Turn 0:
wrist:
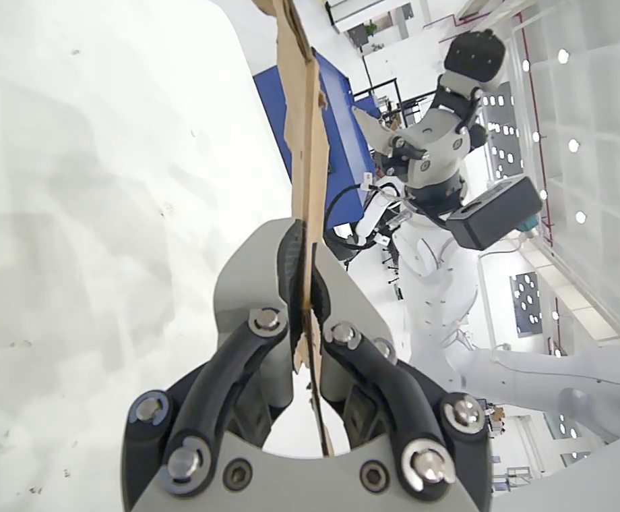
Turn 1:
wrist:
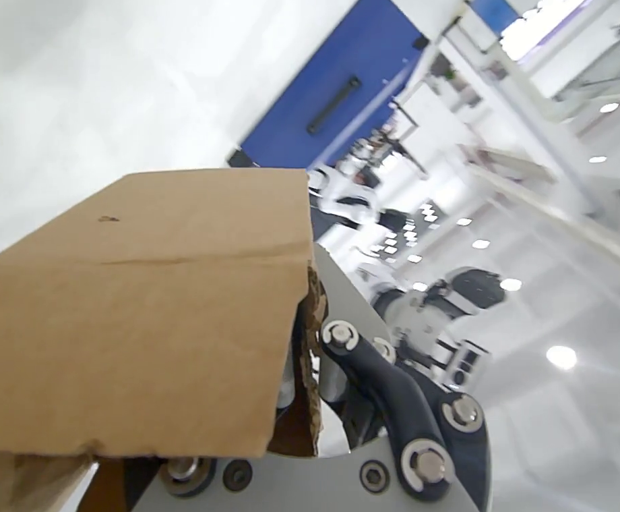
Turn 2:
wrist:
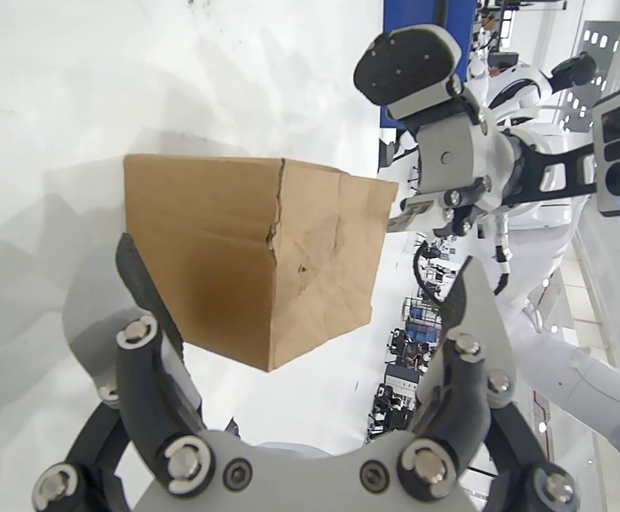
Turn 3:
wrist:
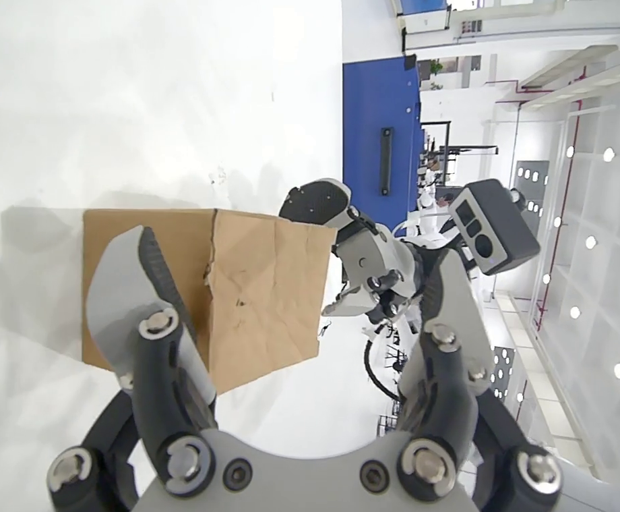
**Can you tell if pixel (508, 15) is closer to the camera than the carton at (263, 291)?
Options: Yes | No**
No

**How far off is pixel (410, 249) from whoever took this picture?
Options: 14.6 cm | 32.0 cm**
32.0 cm

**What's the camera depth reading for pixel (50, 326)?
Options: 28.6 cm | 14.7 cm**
14.7 cm

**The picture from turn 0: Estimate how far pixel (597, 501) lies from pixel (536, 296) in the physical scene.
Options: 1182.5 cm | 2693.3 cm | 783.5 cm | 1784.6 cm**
783.5 cm

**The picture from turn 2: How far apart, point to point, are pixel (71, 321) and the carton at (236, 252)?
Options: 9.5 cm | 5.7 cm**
5.7 cm

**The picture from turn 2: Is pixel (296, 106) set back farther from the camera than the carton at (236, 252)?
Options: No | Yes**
Yes

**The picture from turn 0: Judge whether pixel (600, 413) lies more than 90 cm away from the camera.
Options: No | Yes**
No

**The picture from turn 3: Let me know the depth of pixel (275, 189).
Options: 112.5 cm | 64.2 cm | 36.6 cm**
36.6 cm

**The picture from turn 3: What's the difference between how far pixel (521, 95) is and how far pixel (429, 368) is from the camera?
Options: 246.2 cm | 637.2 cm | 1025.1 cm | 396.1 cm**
637.2 cm

